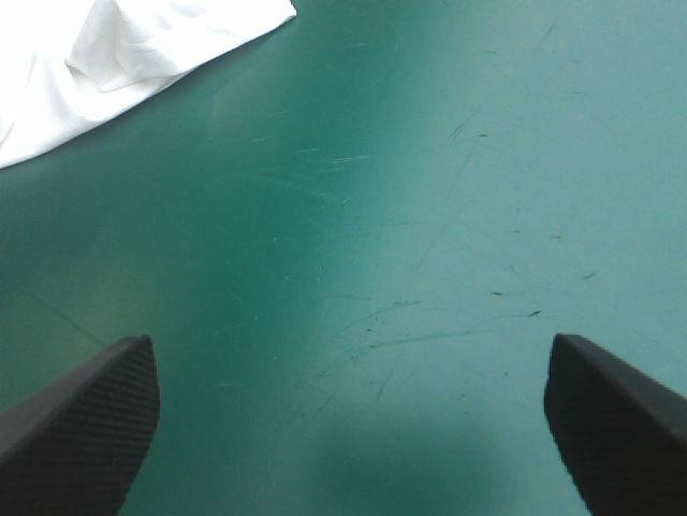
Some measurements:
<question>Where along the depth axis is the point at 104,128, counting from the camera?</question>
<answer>Around 32.4 centimeters.</answer>
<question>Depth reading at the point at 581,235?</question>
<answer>Around 26.6 centimeters.</answer>
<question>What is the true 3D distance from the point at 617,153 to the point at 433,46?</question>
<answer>11.9 centimeters or so.</answer>
